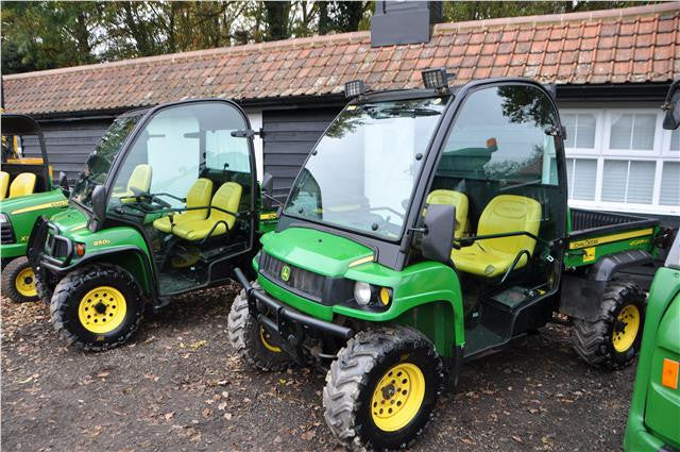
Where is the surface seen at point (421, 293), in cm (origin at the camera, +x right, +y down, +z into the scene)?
(47, 39, 284)

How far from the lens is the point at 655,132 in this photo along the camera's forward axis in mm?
6223

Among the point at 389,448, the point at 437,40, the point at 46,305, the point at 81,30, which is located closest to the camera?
the point at 389,448

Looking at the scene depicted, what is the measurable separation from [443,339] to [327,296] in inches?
33.0

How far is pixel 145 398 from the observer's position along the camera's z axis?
12.3 feet

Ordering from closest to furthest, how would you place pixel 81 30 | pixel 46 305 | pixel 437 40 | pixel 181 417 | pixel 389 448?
pixel 389 448, pixel 181 417, pixel 46 305, pixel 437 40, pixel 81 30

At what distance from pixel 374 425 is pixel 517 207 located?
2.03 metres

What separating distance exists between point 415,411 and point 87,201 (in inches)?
145

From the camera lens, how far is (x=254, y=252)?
5.44m

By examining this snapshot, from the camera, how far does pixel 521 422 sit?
3.36m

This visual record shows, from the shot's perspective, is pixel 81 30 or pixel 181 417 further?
pixel 81 30

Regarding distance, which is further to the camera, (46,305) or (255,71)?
(255,71)

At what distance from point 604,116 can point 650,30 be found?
127cm

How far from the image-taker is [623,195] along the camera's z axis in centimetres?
654

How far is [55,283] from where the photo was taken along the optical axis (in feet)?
16.2

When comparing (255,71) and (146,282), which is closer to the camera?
(146,282)

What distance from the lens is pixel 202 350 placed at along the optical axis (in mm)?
4551

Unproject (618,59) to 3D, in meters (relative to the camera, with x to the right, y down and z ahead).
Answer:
(3.56, -2.13, 6.27)

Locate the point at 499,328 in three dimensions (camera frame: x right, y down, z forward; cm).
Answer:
(118, 76, 364)

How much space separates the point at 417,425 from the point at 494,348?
0.84 meters

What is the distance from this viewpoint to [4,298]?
240 inches

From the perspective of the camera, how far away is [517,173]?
150 inches

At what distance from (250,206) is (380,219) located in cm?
261
